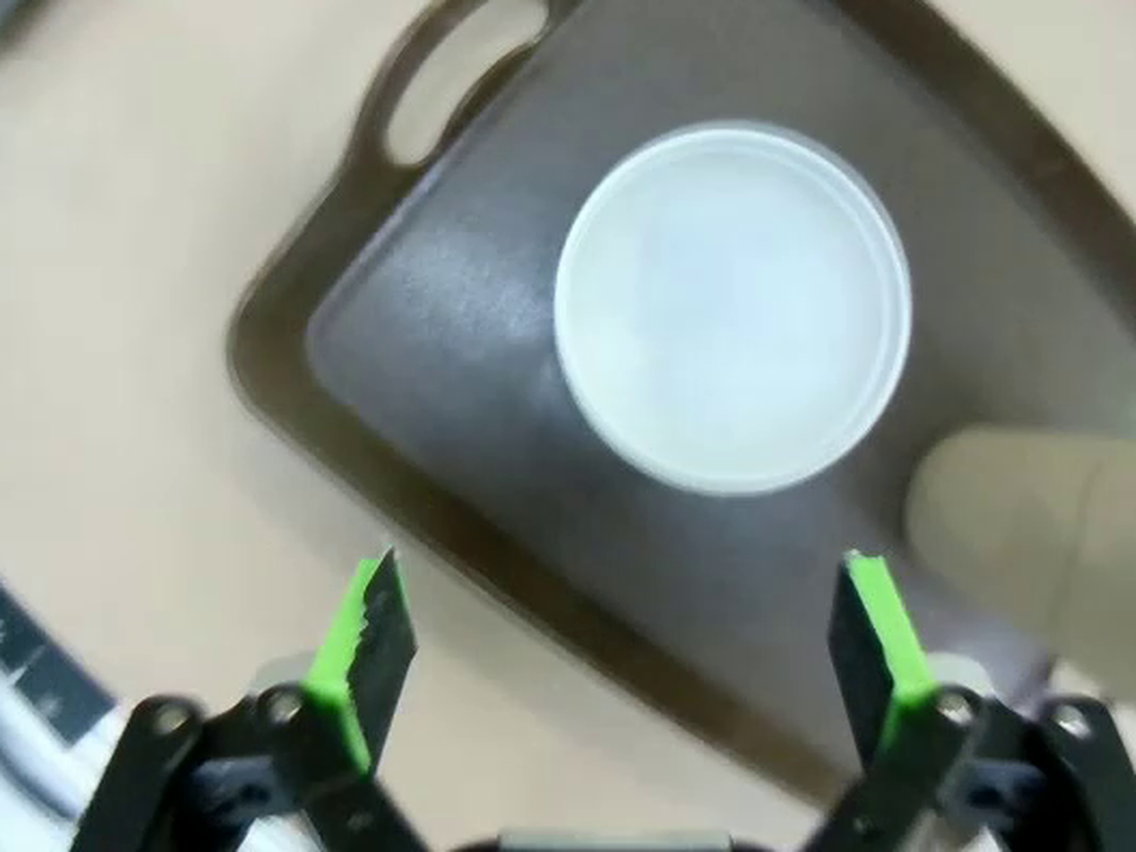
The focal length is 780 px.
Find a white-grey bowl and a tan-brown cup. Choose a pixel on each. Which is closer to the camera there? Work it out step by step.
White-grey bowl: pixel (734, 306), depth ≈ 27.5 cm
Tan-brown cup: pixel (1085, 541), depth ≈ 18.0 cm
Depths: 18.0 < 27.5
Closer: tan-brown cup
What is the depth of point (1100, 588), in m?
0.168
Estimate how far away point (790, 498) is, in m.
0.292
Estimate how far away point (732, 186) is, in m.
0.256
